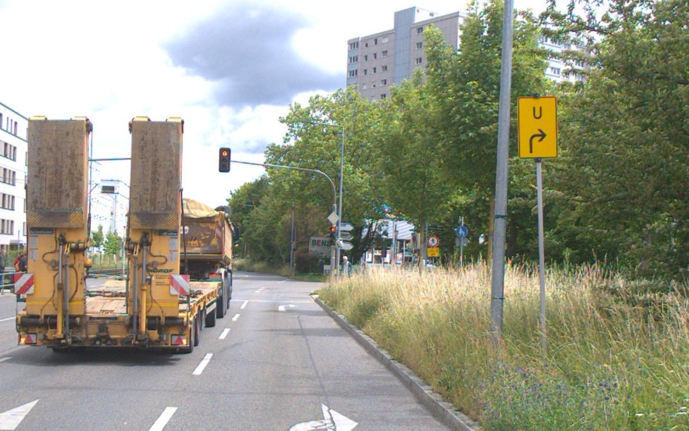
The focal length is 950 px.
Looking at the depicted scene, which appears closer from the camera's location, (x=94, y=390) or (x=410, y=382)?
(x=94, y=390)

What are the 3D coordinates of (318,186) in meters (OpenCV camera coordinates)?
(-2.18, -2.25, 78.16)

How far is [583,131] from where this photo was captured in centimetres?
1208

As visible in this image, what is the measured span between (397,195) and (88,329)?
17.1 meters

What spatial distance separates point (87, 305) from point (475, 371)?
736 cm

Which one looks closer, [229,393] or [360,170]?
[229,393]

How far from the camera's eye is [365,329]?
64.6 feet

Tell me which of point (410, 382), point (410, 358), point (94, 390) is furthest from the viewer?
point (410, 358)

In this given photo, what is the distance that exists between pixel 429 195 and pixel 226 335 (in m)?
12.1

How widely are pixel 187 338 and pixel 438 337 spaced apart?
12.6 feet

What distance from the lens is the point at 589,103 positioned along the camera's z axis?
12.6 m

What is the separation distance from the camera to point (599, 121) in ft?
37.4

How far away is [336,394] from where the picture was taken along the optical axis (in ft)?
37.0

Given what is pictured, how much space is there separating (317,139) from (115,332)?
64.1m

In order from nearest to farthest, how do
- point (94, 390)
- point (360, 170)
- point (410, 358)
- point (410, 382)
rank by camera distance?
point (94, 390), point (410, 382), point (410, 358), point (360, 170)

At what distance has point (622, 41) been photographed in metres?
11.6

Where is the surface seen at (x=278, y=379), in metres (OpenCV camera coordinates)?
(-0.88, 2.08, 12.51)

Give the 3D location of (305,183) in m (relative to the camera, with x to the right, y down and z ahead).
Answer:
(-3.20, -2.53, 78.83)

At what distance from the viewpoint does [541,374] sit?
762 cm

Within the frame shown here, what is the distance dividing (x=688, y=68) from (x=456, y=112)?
8.98 meters

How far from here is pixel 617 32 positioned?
12344 mm

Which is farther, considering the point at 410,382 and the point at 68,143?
the point at 68,143

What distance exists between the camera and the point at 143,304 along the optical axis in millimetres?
13624
